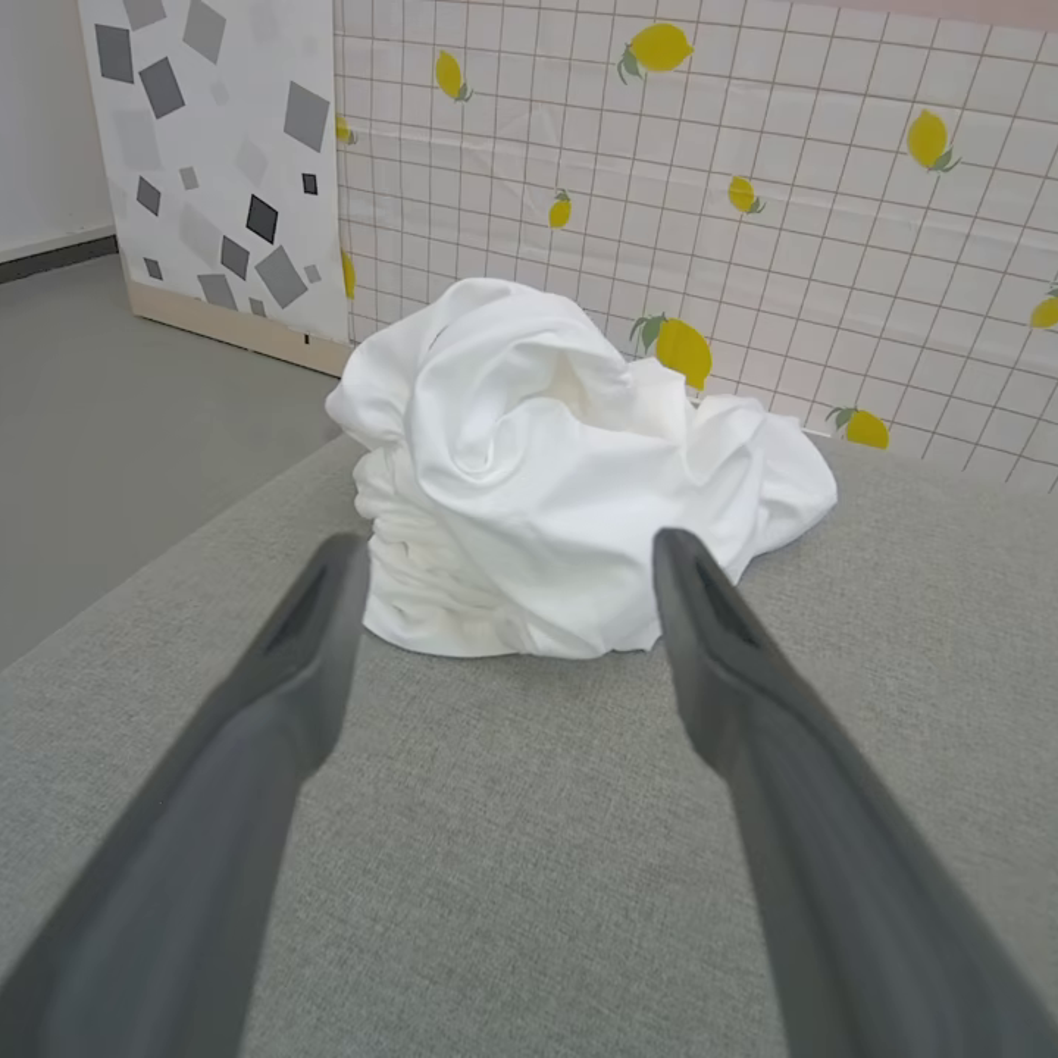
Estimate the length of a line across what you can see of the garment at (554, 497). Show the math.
Real size ≈ 12.6 cm
Opposite edges: (471, 655), (627, 362)
Size in the image = sqrt((627 - 471)^2 + (655 - 362)^2) = 332 px
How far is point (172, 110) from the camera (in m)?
1.146
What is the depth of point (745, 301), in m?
0.890
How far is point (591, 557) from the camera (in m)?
0.245
